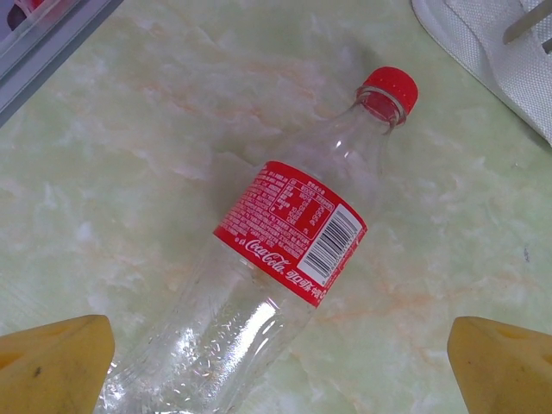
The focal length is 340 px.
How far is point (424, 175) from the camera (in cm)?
22.1
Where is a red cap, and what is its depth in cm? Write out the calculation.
Location: (390, 79)
Endpoints: (373, 72), (415, 100)
Size in the image = √((415 − 373)² + (100 − 72)²) = 50 px
Actual size ≈ 2.7 cm
Depth = focal length × actual size / size in the image = 340 × 2.7 / 50 = 18.4 cm
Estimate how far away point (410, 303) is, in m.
0.210
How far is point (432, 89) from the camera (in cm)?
23.0
